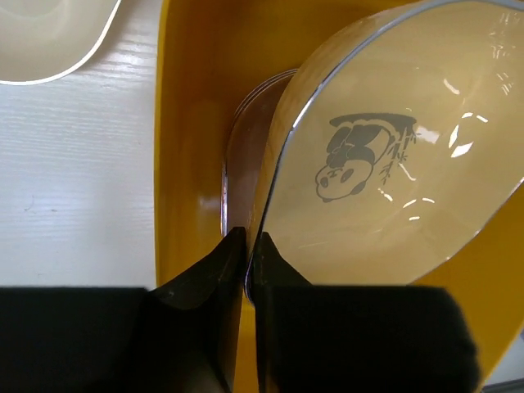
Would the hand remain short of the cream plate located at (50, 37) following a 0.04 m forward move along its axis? Yes.
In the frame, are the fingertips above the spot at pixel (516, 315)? Yes.
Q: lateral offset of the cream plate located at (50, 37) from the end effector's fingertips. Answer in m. Left by 0.11 m.
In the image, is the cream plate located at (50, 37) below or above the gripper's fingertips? Above.
